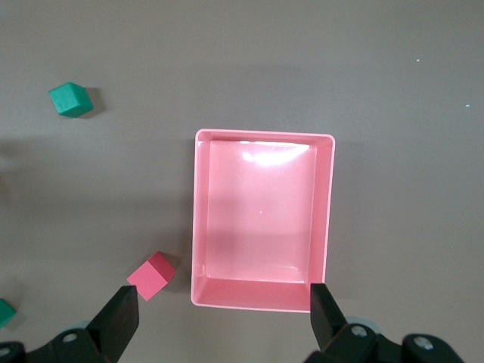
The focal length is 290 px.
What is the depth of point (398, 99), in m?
0.57
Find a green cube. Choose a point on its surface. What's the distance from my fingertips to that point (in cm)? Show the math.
Where the fingertips would meet: pixel (224, 289), depth ≈ 16.4 cm
Green cube: pixel (71, 100), depth ≈ 55.9 cm
Ahead = object depth − fingertip depth = 55.9 − 16.4 = 39.5 cm
Right of the fingertips ≈ -32.1 cm
Down from the fingertips ≈ -21.9 cm
Distance = √(ahead² + right² + down²) = √(39.5² + (-32.1)² + (-21.9)²) = 55.4 cm
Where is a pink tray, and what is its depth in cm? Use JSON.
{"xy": [261, 208], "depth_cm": 60.8}
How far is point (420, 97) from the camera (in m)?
0.57
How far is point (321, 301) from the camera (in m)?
0.13
